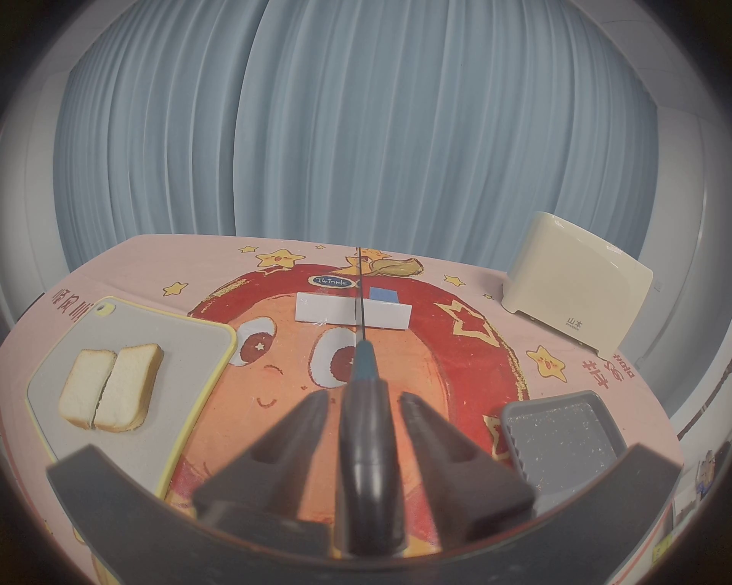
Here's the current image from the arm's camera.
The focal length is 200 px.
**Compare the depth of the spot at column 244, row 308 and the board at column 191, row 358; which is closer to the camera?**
The board at column 191, row 358

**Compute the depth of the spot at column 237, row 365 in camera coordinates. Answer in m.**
About 0.136 m

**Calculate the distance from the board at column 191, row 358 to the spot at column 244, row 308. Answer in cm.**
About 8.0 cm

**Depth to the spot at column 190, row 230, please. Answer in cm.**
About 83.0 cm

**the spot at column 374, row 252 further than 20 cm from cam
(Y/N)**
Y

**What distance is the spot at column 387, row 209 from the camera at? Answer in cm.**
About 82.5 cm

